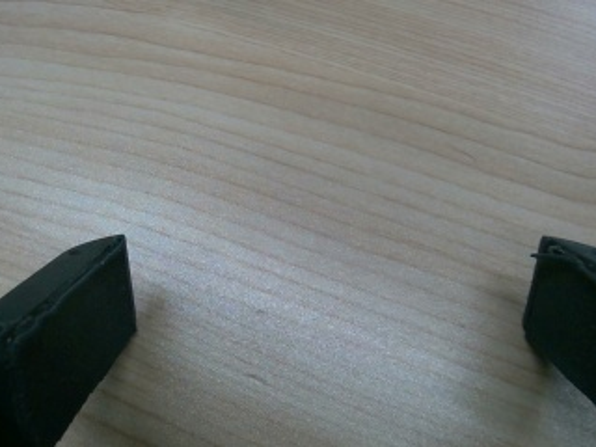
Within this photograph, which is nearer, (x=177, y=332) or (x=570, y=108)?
(x=177, y=332)

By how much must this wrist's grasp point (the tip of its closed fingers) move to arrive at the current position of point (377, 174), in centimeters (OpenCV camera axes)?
(1.5, -2.0, 0.3)

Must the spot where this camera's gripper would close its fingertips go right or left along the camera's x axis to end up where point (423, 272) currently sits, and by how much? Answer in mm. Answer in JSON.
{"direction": "right", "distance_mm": 25}

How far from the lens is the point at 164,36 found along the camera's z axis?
0.140 metres

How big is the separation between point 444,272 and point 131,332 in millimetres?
77

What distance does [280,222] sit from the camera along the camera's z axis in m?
0.108

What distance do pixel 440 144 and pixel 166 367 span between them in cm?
9.6

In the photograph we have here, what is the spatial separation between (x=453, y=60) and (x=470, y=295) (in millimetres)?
81

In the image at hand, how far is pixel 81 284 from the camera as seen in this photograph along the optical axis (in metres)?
0.065

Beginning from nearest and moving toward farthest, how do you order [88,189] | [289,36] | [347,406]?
[347,406] < [88,189] < [289,36]

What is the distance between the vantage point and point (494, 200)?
112mm

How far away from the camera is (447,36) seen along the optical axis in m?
0.141

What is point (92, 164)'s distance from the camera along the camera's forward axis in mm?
116

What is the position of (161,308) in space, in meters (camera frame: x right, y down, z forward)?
(-0.033, 0.021, 0.098)

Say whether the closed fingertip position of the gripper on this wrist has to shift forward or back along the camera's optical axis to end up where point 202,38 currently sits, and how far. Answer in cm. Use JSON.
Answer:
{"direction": "forward", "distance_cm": 2.7}

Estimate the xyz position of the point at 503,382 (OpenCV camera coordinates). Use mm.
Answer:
(46, 36, 91)

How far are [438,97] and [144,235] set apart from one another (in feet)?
0.321

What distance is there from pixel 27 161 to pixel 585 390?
5.73 inches

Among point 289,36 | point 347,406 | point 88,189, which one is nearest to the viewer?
point 347,406

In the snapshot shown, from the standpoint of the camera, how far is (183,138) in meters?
0.121

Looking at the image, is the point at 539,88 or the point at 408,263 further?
the point at 539,88

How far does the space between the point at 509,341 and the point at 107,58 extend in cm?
14.7

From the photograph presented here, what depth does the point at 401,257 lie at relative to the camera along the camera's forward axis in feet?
0.342

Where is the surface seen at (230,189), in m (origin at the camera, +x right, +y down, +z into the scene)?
(-0.019, -0.010, 0.113)

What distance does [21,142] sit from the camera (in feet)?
0.392

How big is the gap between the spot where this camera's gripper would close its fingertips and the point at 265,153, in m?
0.032

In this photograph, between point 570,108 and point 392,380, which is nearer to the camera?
point 392,380
